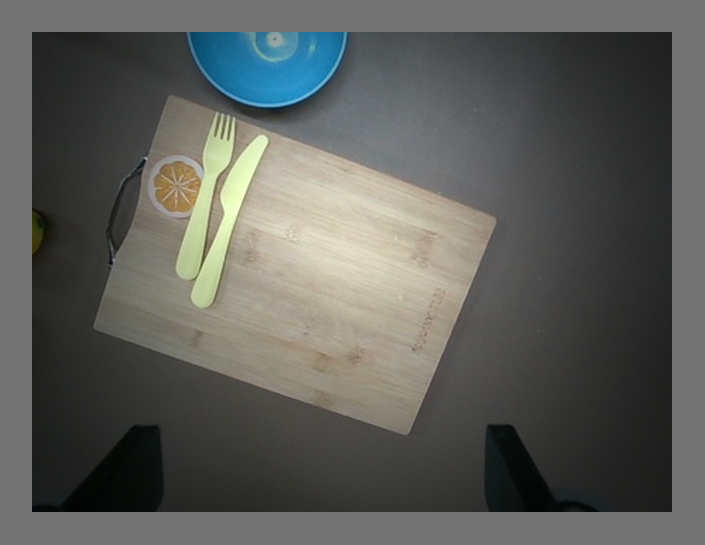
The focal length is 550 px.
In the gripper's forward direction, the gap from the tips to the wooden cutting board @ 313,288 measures 14 inches.
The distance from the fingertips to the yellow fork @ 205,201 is 15 inches.
